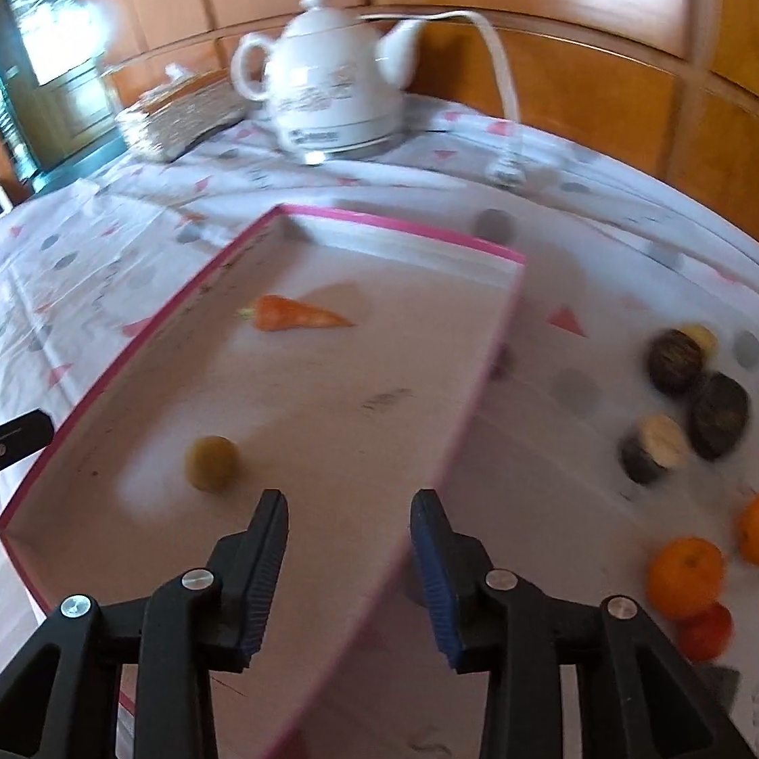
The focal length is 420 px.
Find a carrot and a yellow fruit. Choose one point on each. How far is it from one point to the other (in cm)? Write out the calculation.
Carrot: at (272, 312), depth ≈ 23.9 cm
Yellow fruit: at (212, 462), depth ≈ 18.6 cm
Offset in the image plane ≈ 8.1 cm
Depth offset = 23.9 - 18.6 = 5.3 cm
Straight-line distance = √(offset in the image plane² + depth offset²) = √(8.1² + 5.3²) = 9.7 cm
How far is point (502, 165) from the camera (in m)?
0.306
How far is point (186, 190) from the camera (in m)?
0.420
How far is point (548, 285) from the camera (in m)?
0.251
